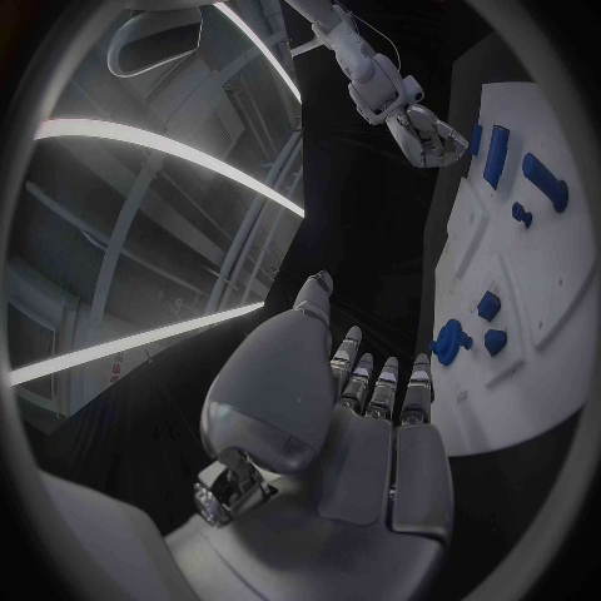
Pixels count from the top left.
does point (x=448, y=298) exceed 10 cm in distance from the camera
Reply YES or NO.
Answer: YES.
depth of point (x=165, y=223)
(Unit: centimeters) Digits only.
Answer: 169.1
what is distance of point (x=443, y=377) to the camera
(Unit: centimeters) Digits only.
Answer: 18.8
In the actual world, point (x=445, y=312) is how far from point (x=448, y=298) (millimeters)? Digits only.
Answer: 22
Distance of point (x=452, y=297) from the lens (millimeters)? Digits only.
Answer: 225
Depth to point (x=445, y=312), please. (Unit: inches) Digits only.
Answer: 9.6
